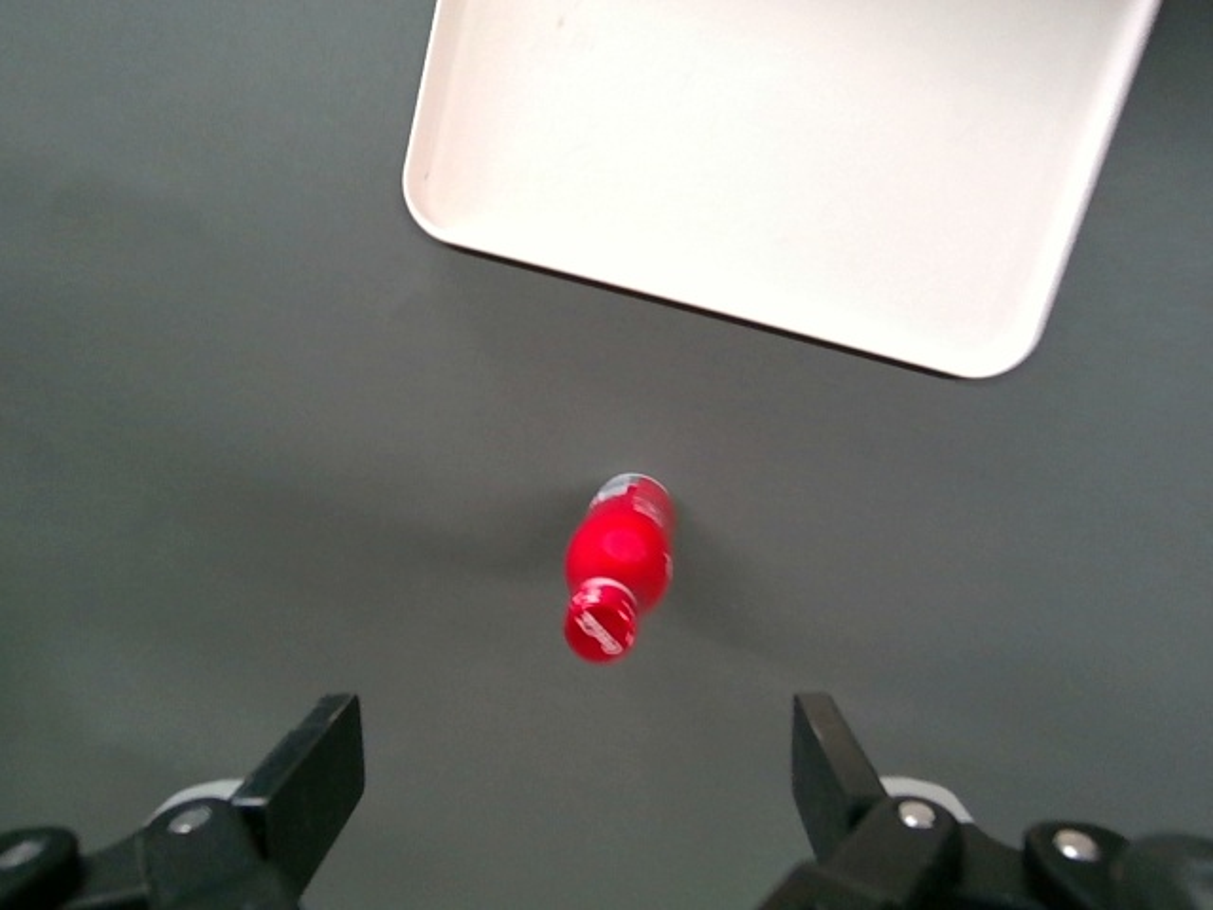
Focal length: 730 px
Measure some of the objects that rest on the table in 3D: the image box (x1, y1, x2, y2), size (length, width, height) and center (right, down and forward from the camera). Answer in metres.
1. red bottle: [565, 474, 675, 662], [0.048, 0.041, 0.181], [0.009, 0.044, 0.371] m

